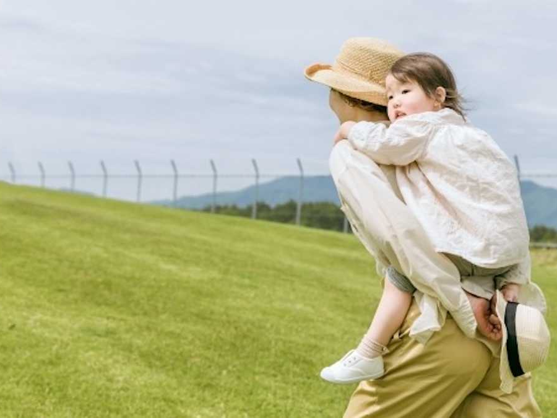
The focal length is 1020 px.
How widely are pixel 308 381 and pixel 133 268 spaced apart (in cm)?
606

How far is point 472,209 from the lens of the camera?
3.22 m

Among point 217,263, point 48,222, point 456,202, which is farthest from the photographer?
point 48,222

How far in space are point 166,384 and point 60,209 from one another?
15.1 m

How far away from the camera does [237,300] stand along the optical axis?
506 inches

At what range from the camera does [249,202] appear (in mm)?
41065

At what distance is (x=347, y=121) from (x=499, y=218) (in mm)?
629

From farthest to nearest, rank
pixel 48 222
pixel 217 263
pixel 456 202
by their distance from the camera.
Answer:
pixel 48 222 > pixel 217 263 > pixel 456 202

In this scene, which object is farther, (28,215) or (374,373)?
(28,215)

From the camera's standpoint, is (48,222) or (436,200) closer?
(436,200)

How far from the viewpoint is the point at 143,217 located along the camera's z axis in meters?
26.3

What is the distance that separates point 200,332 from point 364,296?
5047mm

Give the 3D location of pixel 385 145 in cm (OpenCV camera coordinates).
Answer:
(34, -20, 320)

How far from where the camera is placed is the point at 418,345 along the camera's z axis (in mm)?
3254

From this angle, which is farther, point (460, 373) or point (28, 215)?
point (28, 215)

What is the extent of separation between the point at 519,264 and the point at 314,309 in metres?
9.59

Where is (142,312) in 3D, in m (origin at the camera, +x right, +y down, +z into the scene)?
(-1.48, 1.12, 11.14)

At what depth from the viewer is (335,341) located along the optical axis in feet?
35.3

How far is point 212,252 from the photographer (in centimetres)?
1758

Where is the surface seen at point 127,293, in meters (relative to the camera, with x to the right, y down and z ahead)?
(-1.80, 1.01, 12.23)

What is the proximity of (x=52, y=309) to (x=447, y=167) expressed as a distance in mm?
8139

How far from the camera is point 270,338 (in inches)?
412

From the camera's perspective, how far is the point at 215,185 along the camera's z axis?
41.4 m
